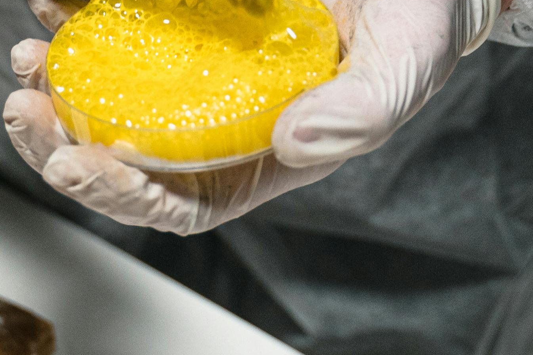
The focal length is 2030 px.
What's the z-distance of the round glass dish at (x=174, y=139) from the camera, in metres? Reply in plain English.
Answer: The round glass dish at (x=174, y=139) sits 0.633 m from the camera.
